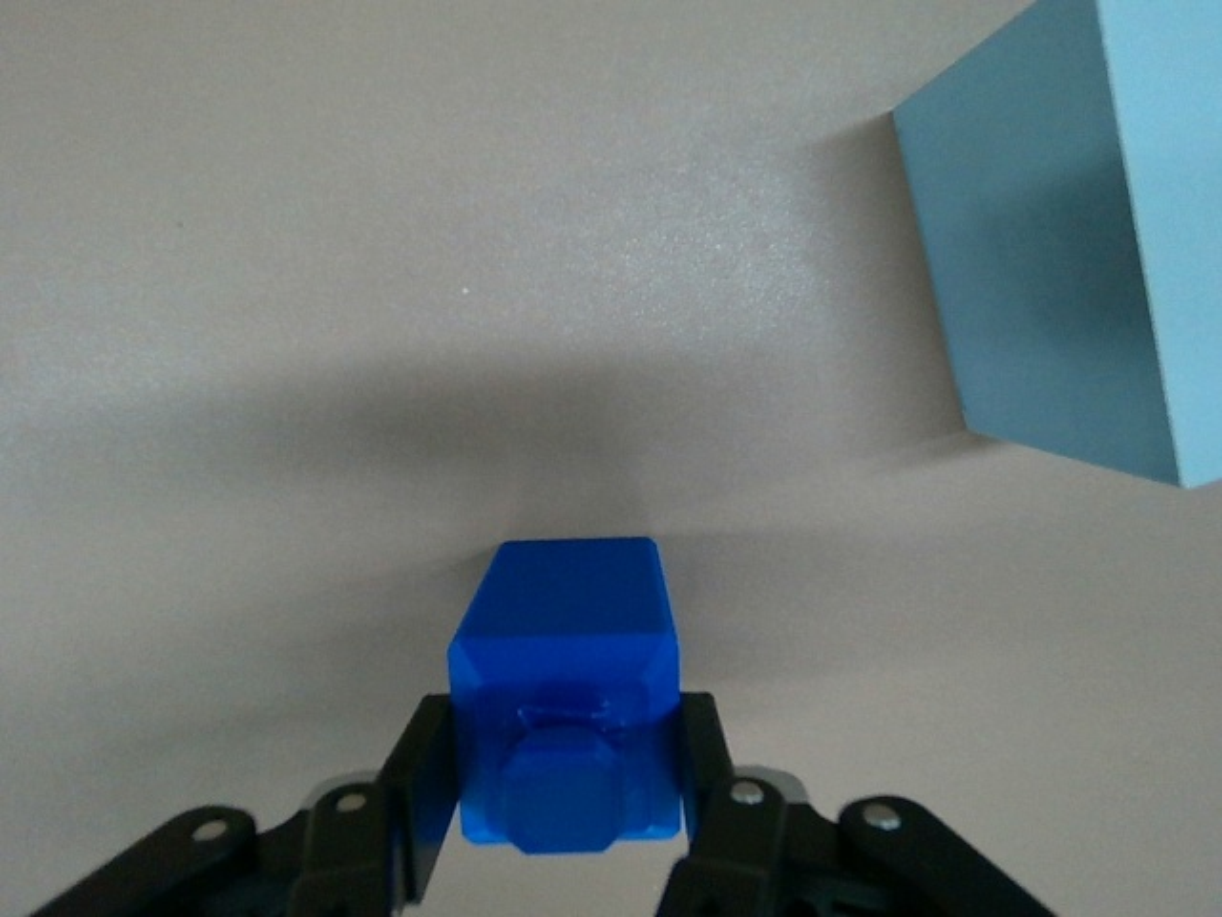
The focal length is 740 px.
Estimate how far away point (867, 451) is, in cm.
20.6
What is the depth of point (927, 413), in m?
0.205
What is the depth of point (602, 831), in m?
0.128
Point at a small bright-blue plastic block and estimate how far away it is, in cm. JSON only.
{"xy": [566, 644], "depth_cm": 13.9}
